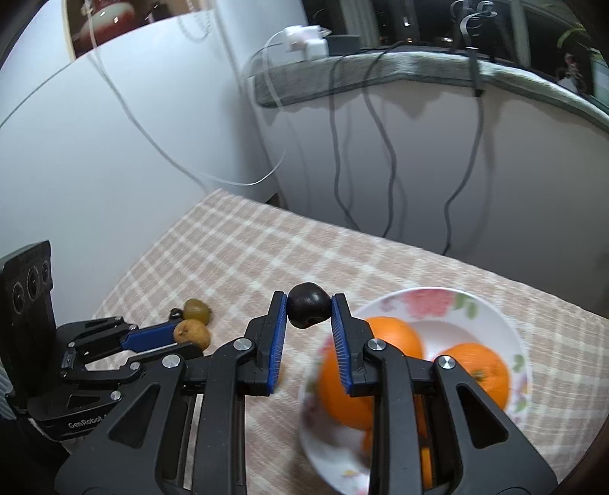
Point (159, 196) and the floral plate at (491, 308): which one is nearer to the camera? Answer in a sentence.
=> Of point (159, 196) and the floral plate at (491, 308), the shallower in depth is the floral plate at (491, 308).
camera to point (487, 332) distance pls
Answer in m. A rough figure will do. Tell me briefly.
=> The z-distance from the camera to point (487, 332) is 0.14 m.
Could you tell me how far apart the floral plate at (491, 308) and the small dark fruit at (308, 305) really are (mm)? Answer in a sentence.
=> Measured in 3D, the distance from the floral plate at (491, 308) to the small dark fruit at (308, 305) is 155 mm.
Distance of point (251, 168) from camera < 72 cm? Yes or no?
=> Yes
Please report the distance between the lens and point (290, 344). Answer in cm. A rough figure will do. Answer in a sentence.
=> Seen from the camera, point (290, 344) lies at a depth of 20 cm.
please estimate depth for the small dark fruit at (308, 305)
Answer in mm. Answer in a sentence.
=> The distance between the lens and the small dark fruit at (308, 305) is 111 mm.
